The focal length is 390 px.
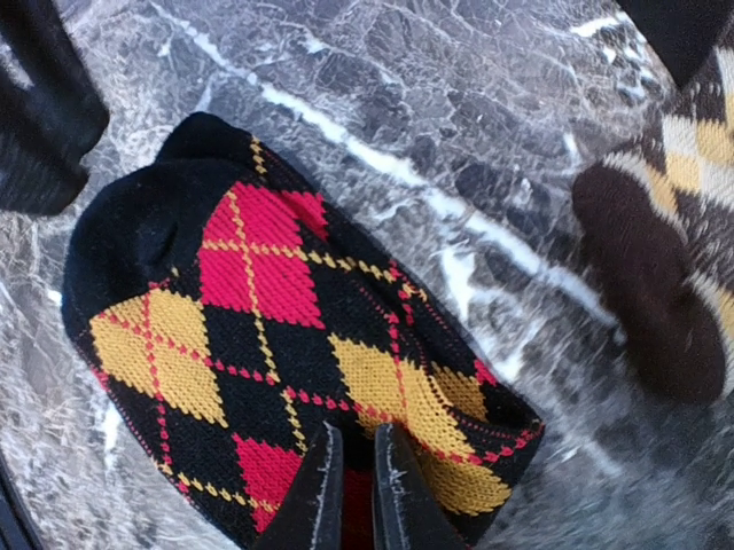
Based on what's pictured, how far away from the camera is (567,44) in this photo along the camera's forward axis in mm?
111

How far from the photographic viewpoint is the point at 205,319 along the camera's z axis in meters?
0.100

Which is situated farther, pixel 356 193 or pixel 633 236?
pixel 356 193

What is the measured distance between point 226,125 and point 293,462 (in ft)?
0.322

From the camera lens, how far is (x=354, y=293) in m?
0.097

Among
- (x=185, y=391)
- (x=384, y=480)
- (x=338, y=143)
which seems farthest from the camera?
(x=338, y=143)

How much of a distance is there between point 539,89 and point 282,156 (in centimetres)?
8.7

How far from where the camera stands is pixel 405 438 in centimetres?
8.0

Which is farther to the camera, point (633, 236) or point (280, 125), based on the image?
point (280, 125)

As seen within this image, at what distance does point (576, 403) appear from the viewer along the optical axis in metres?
0.091

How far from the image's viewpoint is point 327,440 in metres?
0.080

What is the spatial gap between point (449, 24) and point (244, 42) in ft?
0.256

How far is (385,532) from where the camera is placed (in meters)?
0.060

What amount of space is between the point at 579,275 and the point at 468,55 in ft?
0.263

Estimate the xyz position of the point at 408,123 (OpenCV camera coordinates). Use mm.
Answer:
(16, -46, 114)

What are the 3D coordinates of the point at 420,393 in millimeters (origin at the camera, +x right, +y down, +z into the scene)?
(14, 27, 85)

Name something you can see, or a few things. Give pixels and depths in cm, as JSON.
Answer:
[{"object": "red sock", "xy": [264, 332], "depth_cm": 9.8}]

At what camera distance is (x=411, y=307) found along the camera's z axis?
98 millimetres
